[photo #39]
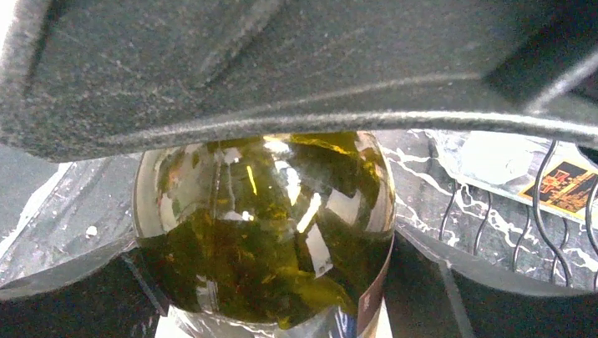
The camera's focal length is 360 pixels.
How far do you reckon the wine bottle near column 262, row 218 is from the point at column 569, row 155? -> 28.5 cm
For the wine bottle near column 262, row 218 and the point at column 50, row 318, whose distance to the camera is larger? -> The wine bottle near column 262, row 218
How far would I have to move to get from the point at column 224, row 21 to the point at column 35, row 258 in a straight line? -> 25.7 cm
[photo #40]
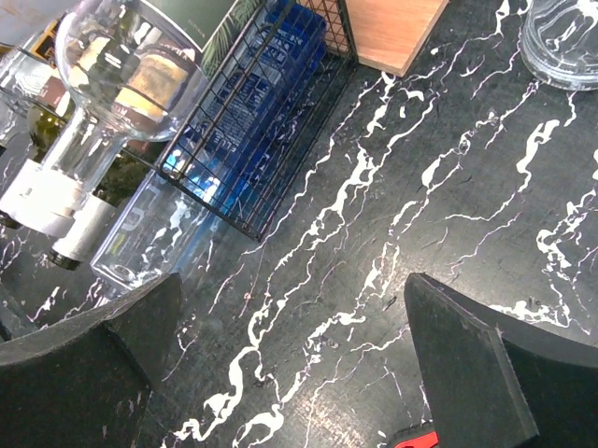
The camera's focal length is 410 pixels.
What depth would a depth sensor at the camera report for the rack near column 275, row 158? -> 38.6 cm
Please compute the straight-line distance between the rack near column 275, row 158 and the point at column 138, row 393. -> 29.8 cm
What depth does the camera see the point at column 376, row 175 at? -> 35.4 cm
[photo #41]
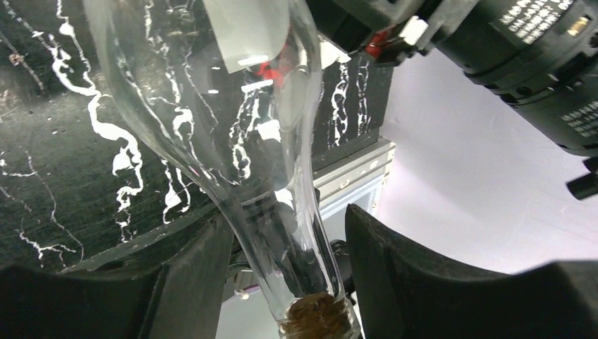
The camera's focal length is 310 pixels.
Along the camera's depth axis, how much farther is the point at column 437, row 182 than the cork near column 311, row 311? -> 39.8 cm
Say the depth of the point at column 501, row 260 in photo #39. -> 32.3 cm
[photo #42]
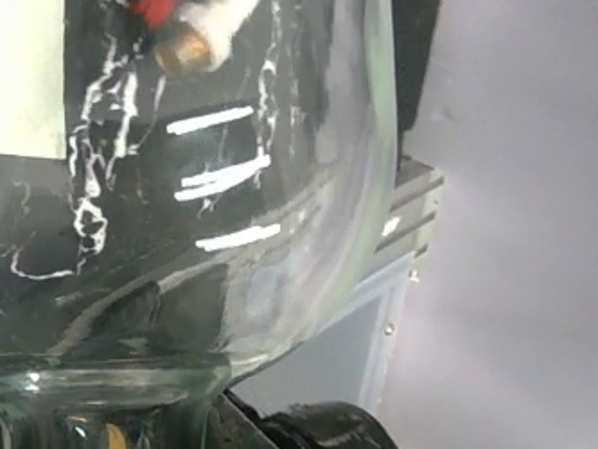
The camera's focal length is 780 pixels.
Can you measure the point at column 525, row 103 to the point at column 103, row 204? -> 47.7 cm
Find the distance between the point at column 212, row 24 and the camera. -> 10.7 cm
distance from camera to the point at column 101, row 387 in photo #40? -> 8.8 cm
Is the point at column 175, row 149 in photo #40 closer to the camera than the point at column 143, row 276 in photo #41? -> No
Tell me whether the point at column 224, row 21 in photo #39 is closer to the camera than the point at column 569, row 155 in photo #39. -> Yes
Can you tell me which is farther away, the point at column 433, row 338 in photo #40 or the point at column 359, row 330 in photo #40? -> The point at column 359, row 330 in photo #40
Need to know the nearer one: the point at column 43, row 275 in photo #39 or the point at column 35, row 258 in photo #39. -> The point at column 43, row 275 in photo #39
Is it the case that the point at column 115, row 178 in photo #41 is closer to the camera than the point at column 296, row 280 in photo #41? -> No
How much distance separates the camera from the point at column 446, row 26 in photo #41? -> 11.4 cm
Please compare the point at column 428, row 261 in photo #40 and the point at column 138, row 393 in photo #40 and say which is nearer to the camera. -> The point at column 138, row 393 in photo #40
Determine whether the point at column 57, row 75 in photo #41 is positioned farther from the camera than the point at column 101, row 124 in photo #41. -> No
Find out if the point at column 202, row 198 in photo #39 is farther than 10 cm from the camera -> No
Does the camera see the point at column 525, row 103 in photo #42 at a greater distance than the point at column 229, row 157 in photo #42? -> Yes
